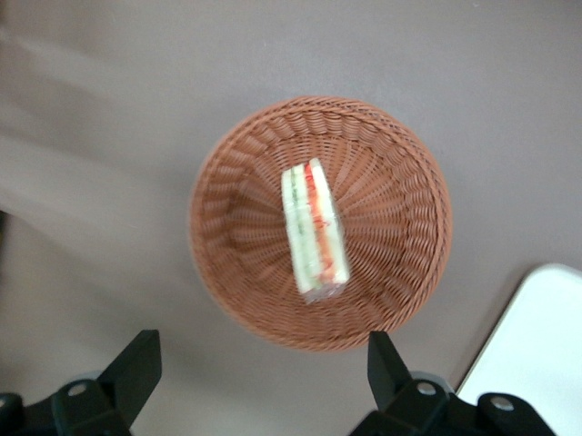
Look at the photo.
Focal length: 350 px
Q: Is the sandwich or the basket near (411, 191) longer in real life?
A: basket
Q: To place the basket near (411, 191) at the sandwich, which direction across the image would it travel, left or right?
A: left
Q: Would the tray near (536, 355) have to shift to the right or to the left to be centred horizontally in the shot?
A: left
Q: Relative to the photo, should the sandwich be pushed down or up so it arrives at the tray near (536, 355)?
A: down
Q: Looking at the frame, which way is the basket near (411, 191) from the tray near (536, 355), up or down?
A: up
